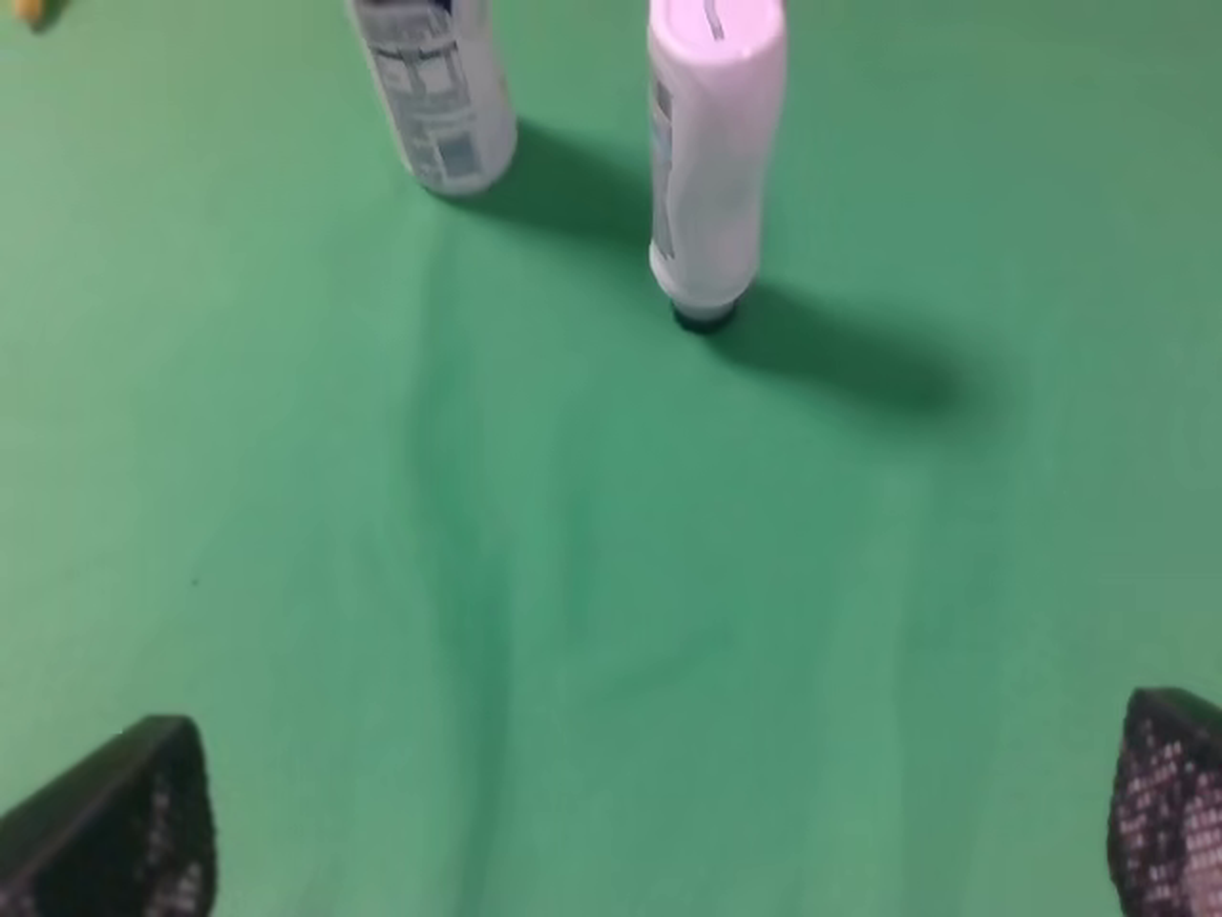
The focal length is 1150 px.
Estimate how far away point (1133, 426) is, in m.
0.41
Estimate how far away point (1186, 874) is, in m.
0.11
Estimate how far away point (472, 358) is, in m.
0.44
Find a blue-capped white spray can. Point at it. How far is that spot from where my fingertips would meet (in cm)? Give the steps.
Where the fingertips would meet: pixel (651, 764), depth ≈ 12.0 cm
Blue-capped white spray can: pixel (434, 90), depth ≈ 40.6 cm
Ahead = object depth - fingertip depth = 40.6 - 12.0 = 28.6 cm
Right of the fingertips ≈ -6.5 cm
Down from the fingertips ≈ -16.3 cm
Straight-line distance = sqrt(ahead^2 + right^2 + down^2) = sqrt(28.6^2 + (-6.5)^2 + (-16.3)^2) = 33.6 cm
